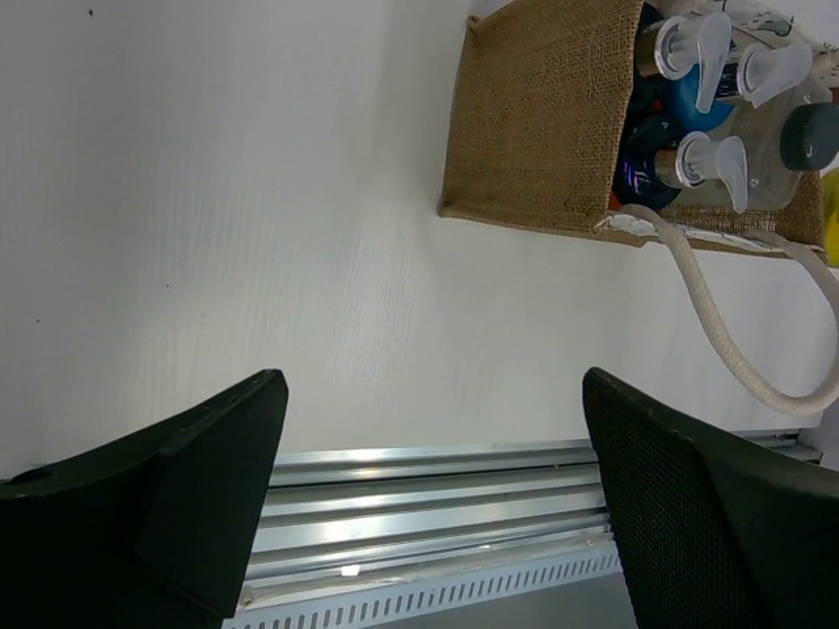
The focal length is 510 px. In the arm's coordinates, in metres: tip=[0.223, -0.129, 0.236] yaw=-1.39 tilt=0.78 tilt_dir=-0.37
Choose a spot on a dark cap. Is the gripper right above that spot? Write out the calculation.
Dark cap: pixel (810, 127)
Spot straight below the gripper: (280, 278)
Gap right in the image ≈ 0.249 m
Gap up in the image ≈ 0.088 m
Image right, in the arm's axes = (cos(yaw), sin(yaw)) = (cos(-1.39), sin(-1.39)) = (0.180, -0.984)
Image up, in the arm's axes = (-sin(yaw), cos(yaw)) = (0.984, 0.180)
Move = gap right × image right + gap up × image up = 0.249 × (0.180, -0.984) + 0.088 × (0.984, 0.180) = (0.131, -0.229) m
Goal = tip + move = (0.223, -0.129) + (0.131, -0.229) = (0.354, -0.358) m
Length of the move = √(0.131² + (-0.229)²) = 0.264 m
Lined up (within 0.02 m)? 0.264 ≥ 0.02, so no
